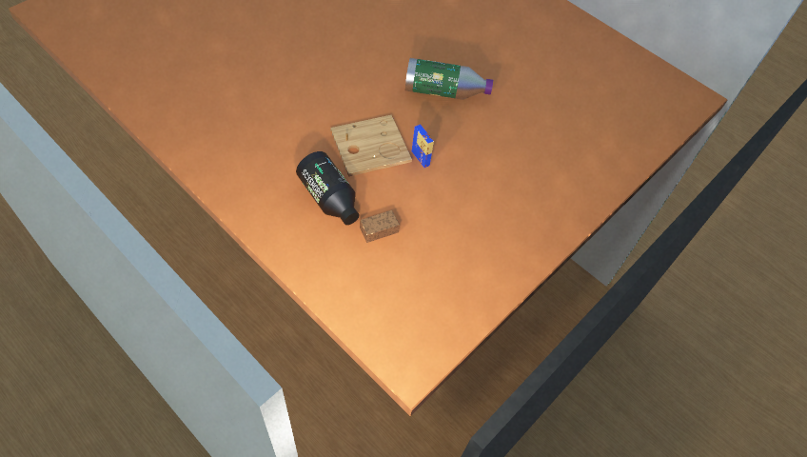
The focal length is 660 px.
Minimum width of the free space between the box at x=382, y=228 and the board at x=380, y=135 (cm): 11.0cm
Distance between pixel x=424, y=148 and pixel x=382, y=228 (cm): 18.1cm
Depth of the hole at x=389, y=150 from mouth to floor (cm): 0.4cm
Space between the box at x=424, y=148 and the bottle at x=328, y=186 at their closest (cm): 15.5cm
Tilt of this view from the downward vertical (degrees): 34 deg
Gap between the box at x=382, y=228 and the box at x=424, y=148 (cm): 13.1cm
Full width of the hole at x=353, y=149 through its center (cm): 2.2cm
